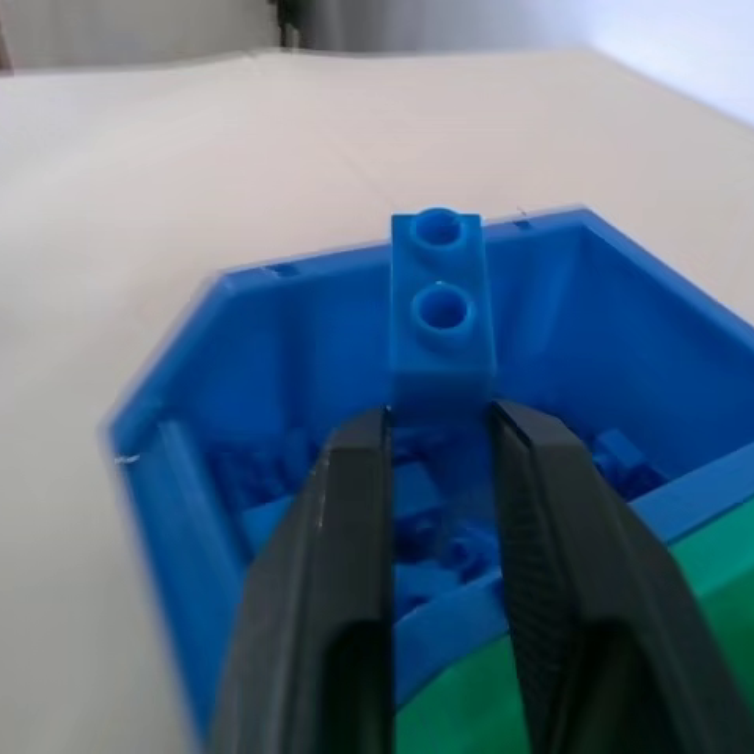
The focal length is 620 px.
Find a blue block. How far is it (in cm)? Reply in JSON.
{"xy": [442, 357], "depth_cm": 9.8}
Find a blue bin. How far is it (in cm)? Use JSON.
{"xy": [296, 325], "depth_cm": 18.7}
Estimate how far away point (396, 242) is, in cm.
11.1
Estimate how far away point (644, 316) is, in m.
0.206
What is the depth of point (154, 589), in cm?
14.6
